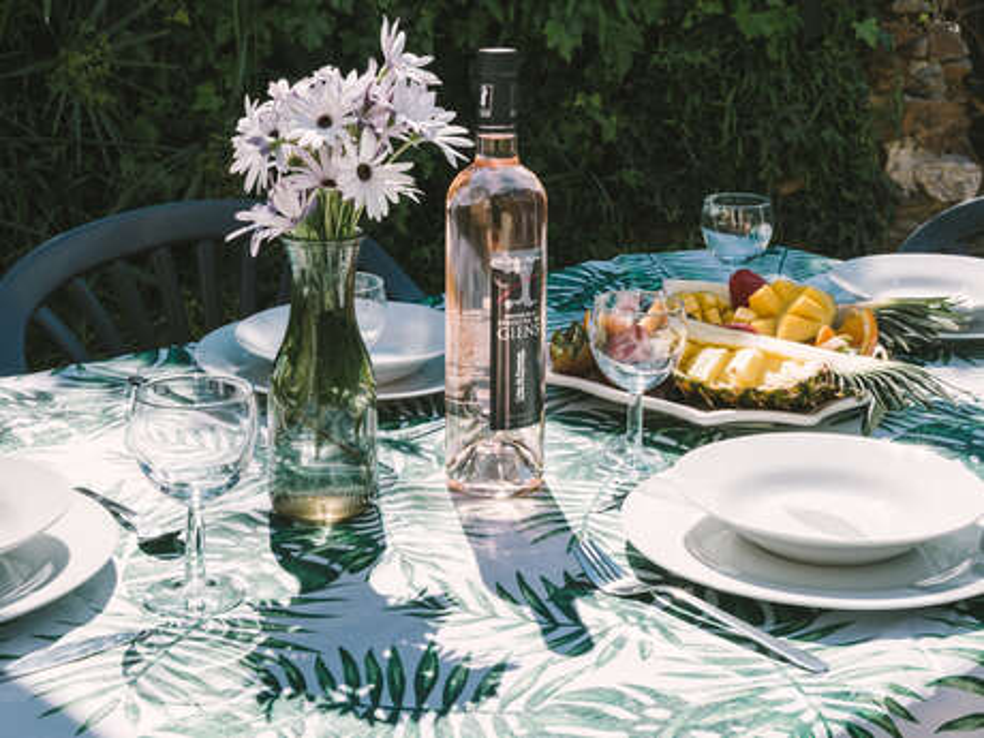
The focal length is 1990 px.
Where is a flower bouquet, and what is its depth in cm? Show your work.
Pixel: (319, 234)
Endpoints: (306, 520), (383, 20)
Apparent size = sqrt((383 - 306)^2 + (520 - 20)^2) = 506 px
Actual size ≈ 33.4 cm
Depth = focal length * actual size / apparent size = 1990 * 33.4 / 506 = 131.4 cm
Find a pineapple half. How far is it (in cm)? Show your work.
Pixel: (811, 313)
Endpoints: (664, 289), (959, 328)
Apparent size = sqrt((959 - 664)^2 + (328 - 289)^2) = 298 px
Actual size ≈ 25.4 cm
Depth = focal length * actual size / apparent size = 1990 * 25.4 / 298 = 169.6 cm
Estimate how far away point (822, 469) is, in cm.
138.5
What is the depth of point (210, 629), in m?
1.216
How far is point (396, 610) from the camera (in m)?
1.242
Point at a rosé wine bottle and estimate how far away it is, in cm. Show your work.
Pixel: (497, 302)
Endpoints: (493, 495), (497, 50)
Apparent size = sqrt((497 - 493)^2 + (495 - 50)^2) = 445 px
Actual size ≈ 30.8 cm
Depth = focal length * actual size / apparent size = 1990 * 30.8 / 445 = 137.7 cm
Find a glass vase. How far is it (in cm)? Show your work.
Pixel: (321, 392)
Endpoints: (321, 242), (321, 523)
Apparent size = 523 - 242 = 281 px
Actual size ≈ 18.9 cm
Depth = focal length * actual size / apparent size = 1990 * 18.9 / 281 = 133.8 cm
